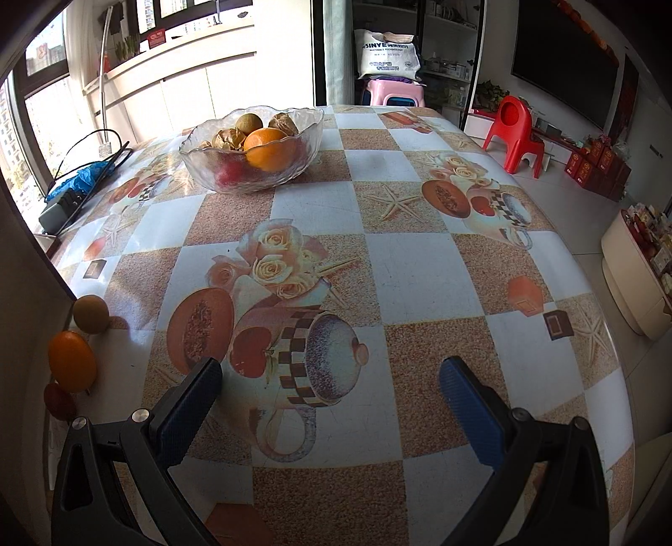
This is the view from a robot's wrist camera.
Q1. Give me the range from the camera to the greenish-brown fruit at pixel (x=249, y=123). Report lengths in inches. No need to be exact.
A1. The greenish-brown fruit at pixel (x=249, y=123) sits about 7 in away.

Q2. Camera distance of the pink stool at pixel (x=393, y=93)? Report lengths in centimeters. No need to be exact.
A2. The pink stool at pixel (x=393, y=93) sits about 100 cm away.

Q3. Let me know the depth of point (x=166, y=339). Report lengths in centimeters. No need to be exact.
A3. Estimated at 11 cm.

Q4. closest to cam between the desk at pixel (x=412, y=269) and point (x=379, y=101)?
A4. The nearer one is the desk at pixel (x=412, y=269).

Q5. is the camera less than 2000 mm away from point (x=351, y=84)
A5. yep

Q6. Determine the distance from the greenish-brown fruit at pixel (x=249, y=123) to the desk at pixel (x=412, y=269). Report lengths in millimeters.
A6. They're about 180 mm apart.

